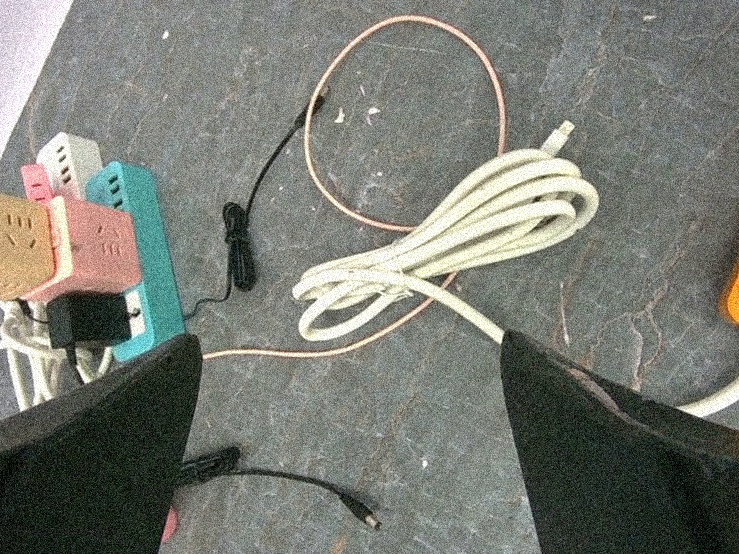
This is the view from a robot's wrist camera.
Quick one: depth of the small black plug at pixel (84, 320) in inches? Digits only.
14.2
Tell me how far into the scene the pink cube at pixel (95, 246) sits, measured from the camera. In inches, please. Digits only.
14.0
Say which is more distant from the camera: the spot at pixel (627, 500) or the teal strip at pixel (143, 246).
teal strip at pixel (143, 246)
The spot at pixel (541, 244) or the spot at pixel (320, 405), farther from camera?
spot at pixel (320, 405)
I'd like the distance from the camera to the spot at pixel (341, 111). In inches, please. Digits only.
13.7
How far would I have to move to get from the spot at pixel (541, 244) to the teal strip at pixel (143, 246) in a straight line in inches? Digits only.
11.5
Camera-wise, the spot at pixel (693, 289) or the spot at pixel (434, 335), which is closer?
spot at pixel (693, 289)
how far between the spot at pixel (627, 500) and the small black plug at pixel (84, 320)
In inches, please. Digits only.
14.6
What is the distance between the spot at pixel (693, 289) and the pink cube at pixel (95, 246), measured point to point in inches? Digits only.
14.3
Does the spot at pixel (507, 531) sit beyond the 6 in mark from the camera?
yes
